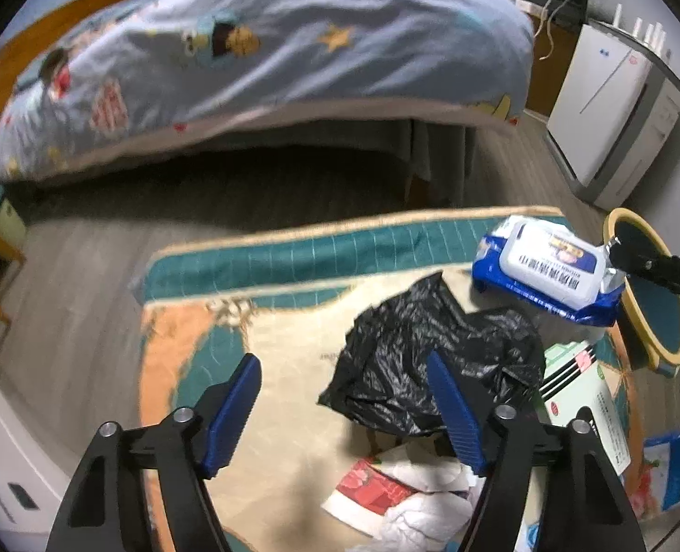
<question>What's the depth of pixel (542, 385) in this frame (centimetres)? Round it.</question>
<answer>15 cm</answer>
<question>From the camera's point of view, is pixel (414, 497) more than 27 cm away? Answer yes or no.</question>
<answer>no</answer>
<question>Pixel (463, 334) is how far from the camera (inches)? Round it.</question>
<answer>7 in</answer>
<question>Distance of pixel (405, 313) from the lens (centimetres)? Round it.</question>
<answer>19 cm</answer>
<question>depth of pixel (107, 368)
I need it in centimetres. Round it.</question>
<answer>43 cm</answer>
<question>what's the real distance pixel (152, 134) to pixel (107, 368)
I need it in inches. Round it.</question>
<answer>19 in</answer>
